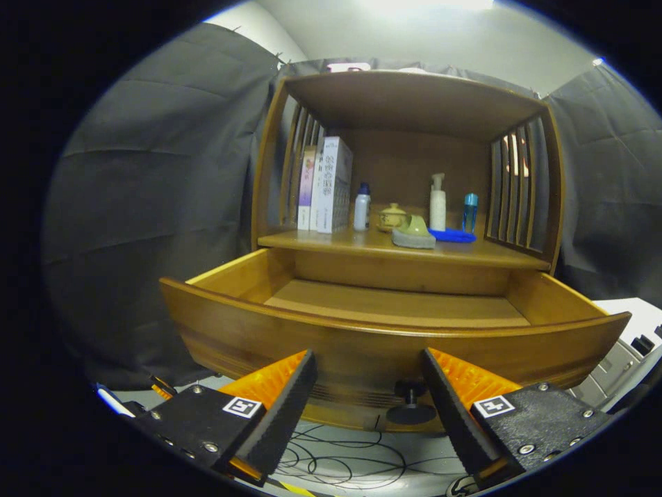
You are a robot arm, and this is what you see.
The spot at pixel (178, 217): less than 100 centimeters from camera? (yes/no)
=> yes
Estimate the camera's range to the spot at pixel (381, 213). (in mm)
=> 554 millimeters
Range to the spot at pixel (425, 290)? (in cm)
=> 43.3 centimeters
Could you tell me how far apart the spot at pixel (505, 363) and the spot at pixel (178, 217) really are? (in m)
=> 0.894 meters
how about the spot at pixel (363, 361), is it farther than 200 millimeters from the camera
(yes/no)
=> no
